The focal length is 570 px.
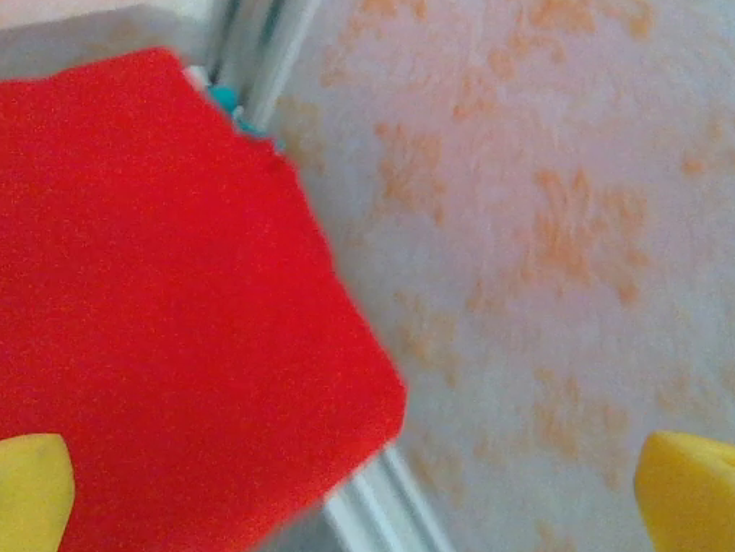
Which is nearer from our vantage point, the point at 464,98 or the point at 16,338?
the point at 16,338

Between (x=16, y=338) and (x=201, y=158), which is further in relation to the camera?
(x=201, y=158)

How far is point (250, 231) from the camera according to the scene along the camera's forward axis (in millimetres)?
253

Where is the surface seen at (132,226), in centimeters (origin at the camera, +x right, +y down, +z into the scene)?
(-9.8, -2.1, 23.0)

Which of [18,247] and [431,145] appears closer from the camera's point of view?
[18,247]

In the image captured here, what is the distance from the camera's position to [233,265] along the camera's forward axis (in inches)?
9.58

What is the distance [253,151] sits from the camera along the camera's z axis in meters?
0.273

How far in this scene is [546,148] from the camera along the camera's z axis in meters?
0.211

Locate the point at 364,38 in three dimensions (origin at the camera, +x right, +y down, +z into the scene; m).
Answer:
(-0.001, -0.114, 0.266)

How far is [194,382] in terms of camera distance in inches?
8.59

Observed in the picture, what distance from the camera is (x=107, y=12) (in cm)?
27.1

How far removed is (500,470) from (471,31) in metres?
0.214

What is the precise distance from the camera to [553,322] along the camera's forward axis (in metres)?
0.238

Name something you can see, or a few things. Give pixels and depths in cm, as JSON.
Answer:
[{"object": "patterned wall", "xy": [536, 194], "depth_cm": 22.2}, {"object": "teal t-shirt", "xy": [225, 94], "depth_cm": 29.2}, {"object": "metal frame post", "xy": [266, 6], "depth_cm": 29.1}]

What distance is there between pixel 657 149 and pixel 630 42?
0.035 m

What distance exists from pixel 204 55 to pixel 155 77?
0.219 feet

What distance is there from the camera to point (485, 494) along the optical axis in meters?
0.315

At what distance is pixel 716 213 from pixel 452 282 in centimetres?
12.7
